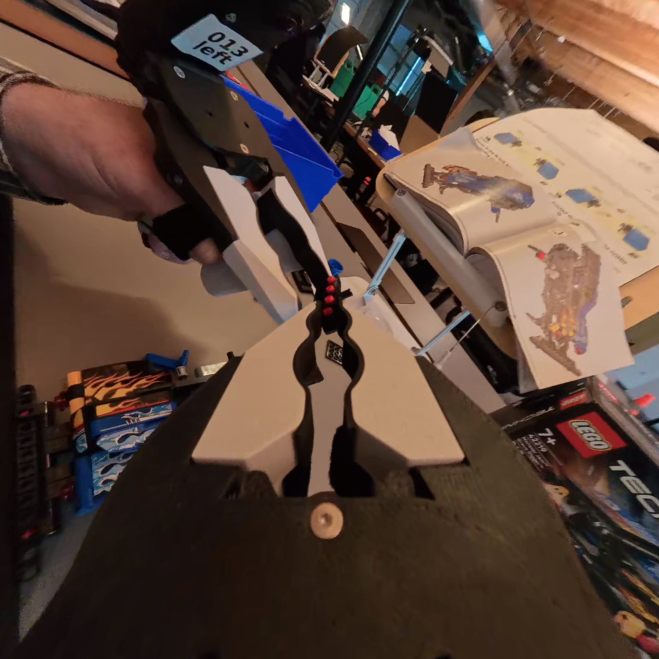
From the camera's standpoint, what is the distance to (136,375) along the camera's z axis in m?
0.17

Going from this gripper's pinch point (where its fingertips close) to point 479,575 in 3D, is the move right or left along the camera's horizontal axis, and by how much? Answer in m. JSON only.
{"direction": "right", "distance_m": 0.023}

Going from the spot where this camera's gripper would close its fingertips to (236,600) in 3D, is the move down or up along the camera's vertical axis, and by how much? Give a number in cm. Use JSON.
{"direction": "down", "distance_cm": 5.5}

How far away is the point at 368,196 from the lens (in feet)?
8.32

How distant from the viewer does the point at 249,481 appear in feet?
0.19

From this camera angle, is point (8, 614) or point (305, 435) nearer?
point (305, 435)

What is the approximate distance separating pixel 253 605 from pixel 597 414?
0.28 meters

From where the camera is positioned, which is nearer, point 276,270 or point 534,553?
point 534,553

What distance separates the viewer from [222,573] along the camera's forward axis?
43 millimetres

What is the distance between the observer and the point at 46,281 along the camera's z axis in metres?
0.23

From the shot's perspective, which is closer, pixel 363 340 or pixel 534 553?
pixel 534 553

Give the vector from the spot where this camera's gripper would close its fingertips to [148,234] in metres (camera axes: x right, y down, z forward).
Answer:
(-0.128, -0.052, 0.041)

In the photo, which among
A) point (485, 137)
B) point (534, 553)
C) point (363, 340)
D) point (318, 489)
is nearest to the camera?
point (534, 553)

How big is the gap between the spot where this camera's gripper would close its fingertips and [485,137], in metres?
0.42

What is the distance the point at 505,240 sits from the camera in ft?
0.94

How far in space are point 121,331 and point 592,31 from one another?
643.2 centimetres

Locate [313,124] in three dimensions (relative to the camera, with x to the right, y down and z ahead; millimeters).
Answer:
(-135, -1780, 2396)

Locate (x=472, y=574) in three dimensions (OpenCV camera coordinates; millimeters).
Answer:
(22, 38, 43)

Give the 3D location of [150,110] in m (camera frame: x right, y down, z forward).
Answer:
(-0.085, -0.104, 0.131)

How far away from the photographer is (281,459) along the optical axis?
0.07 metres

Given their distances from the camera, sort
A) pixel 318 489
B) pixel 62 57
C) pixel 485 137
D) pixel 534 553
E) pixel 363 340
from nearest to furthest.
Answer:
pixel 534 553 < pixel 363 340 < pixel 318 489 < pixel 485 137 < pixel 62 57

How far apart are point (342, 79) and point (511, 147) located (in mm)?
3082

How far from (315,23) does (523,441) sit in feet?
1.08

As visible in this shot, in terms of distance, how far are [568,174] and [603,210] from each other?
0.218ft

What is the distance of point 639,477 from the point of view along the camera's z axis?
0.20m

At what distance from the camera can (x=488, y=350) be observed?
1.34 meters

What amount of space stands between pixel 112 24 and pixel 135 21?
1.981ft
